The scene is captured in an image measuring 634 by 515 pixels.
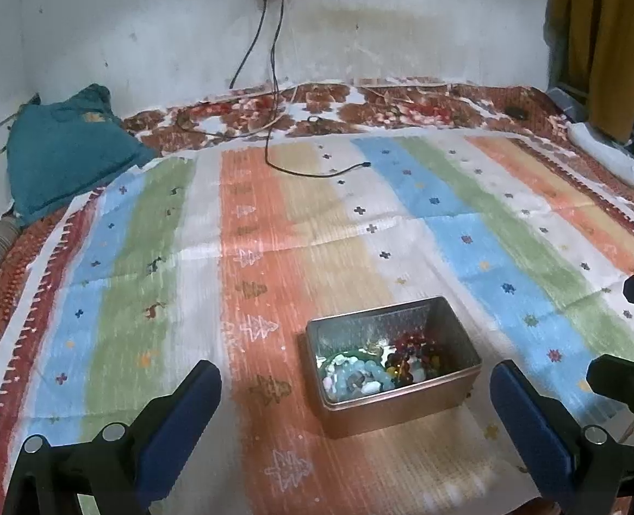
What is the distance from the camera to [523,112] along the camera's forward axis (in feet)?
3.196

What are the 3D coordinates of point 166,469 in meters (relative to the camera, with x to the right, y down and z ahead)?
(-0.042, 0.055, 0.070)

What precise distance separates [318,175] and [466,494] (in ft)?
1.914

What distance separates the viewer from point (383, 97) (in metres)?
0.987

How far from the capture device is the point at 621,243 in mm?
474

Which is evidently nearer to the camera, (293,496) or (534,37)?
(293,496)

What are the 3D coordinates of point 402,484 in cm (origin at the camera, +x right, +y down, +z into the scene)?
(6.5, 18.6, 22.1)

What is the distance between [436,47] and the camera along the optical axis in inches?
39.27

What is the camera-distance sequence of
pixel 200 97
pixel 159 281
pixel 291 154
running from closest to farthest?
pixel 159 281 < pixel 291 154 < pixel 200 97

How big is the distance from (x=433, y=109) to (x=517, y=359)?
0.895m

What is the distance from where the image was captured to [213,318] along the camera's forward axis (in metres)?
0.377

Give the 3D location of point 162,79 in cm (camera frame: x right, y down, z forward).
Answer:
(-53.7, -59.7, 92.9)

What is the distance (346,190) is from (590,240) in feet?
1.613

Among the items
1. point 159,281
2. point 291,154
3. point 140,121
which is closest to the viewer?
point 159,281

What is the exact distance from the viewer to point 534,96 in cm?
99.3

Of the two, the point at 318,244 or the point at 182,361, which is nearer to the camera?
the point at 182,361

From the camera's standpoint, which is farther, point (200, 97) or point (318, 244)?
point (200, 97)

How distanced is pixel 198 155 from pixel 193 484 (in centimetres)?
71.0

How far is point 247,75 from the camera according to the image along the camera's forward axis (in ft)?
3.237

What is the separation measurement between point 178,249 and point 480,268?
0.445 metres

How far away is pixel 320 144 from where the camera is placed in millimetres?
767

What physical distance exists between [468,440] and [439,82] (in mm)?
1214

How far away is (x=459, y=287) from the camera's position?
15.96 inches
